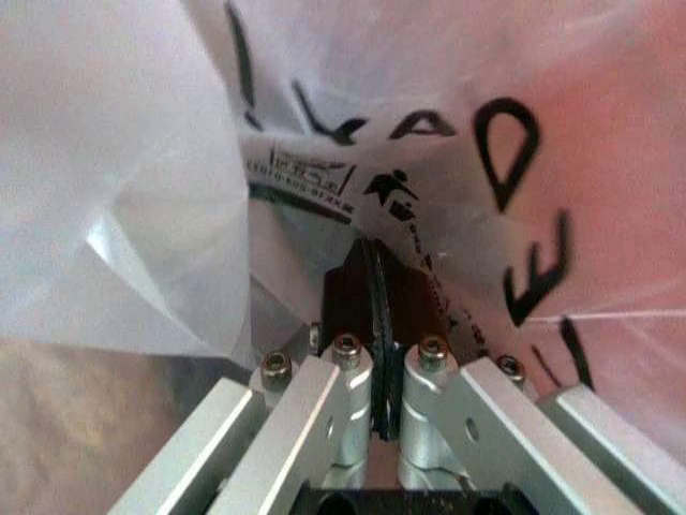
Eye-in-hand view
In this image, the depth of the spot at pixel (179, 388) is roughly 240 millimetres.
The range from the camera to the spot at pixel (349, 287) is 118 millimetres.
From the spot at pixel (179, 388) to the spot at pixel (349, 287) it is 177 millimetres.
